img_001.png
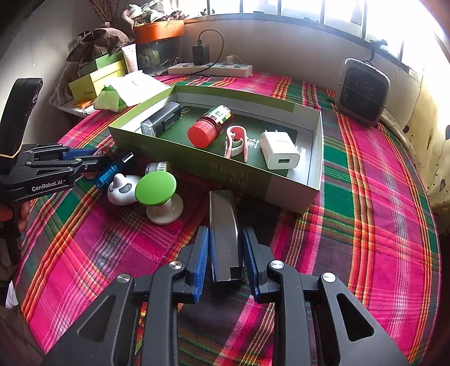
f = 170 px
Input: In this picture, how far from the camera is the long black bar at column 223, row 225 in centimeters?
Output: about 12.0 cm
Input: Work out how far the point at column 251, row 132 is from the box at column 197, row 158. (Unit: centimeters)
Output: about 10.2 cm
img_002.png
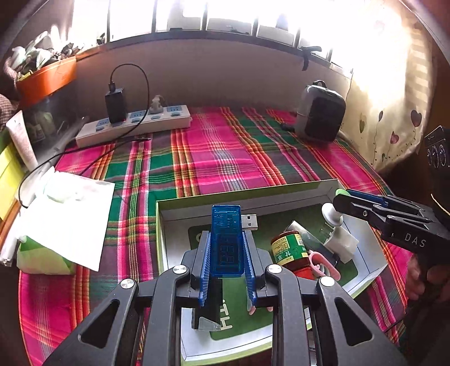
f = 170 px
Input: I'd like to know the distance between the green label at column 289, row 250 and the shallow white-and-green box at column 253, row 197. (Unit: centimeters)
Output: about 7.3 cm
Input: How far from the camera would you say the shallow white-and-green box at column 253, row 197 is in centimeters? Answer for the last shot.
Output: about 19.2 cm
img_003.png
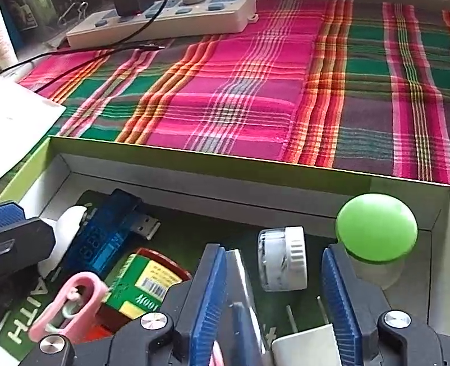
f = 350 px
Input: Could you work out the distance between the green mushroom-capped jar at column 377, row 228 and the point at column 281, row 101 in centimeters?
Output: about 14.4 cm
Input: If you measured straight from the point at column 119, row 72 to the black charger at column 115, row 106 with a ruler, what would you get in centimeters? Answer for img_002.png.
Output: about 19.5 cm
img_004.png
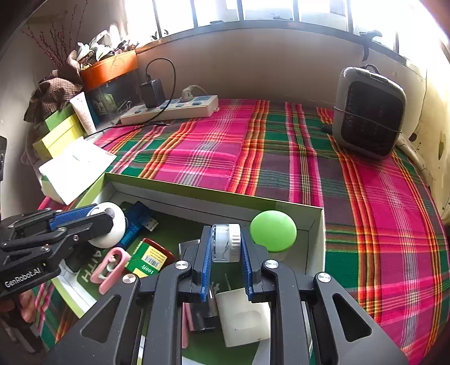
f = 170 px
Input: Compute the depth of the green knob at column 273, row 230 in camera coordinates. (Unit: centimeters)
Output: about 11.4 cm
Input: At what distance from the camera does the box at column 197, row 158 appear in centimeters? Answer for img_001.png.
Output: about 14.3 cm
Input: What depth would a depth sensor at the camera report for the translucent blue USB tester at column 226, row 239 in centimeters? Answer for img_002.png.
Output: about 11.5 cm
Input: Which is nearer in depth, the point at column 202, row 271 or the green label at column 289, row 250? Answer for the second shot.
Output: the point at column 202, row 271
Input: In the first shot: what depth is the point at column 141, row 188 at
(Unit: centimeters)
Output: about 12.2 cm
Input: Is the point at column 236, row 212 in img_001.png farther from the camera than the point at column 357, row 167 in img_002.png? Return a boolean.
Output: false
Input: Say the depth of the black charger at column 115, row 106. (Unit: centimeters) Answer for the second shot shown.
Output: about 26.5 cm
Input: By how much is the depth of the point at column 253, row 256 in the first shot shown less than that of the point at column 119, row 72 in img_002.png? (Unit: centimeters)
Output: 25.2 cm
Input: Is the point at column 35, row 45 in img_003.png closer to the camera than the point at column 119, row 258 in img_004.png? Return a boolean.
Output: false
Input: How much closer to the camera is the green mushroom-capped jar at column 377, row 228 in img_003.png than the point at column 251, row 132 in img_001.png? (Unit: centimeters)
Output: 8.7 cm
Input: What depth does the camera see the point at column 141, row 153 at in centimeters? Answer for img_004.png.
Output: about 25.9 cm
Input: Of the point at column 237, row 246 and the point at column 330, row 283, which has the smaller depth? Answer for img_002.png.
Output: the point at column 330, row 283
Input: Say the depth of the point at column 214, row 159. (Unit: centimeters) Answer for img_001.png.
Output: about 13.6 cm
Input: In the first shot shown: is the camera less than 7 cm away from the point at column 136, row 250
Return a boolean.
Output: false
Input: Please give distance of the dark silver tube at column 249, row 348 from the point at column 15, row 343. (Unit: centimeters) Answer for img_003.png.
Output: about 13.4 cm
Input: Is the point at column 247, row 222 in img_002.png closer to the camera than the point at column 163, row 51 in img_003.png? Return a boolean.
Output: true
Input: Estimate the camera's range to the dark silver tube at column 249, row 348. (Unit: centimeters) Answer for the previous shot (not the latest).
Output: about 12.6 cm
